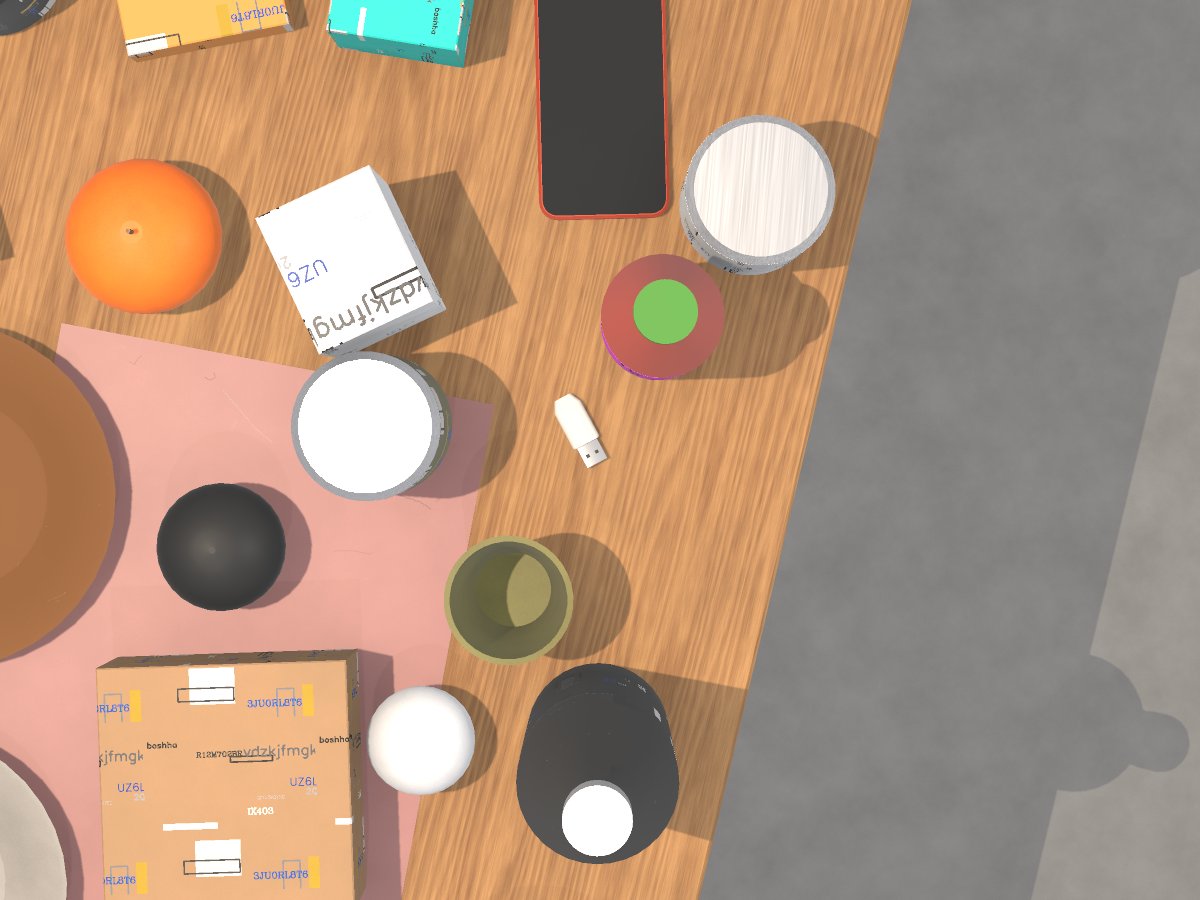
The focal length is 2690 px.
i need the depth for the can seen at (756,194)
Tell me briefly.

Looks like 1.32m.

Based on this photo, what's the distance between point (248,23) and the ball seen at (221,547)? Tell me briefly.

roughly 0.27m

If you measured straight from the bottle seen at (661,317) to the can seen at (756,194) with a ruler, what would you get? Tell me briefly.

I'd say 0.11m.

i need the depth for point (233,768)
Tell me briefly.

Depth: 1.37m.

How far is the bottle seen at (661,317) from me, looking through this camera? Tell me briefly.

1.24m from the camera.

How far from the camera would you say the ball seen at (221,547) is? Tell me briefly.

Close to 1.37m.

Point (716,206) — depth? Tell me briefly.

Estimated at 1.32m.

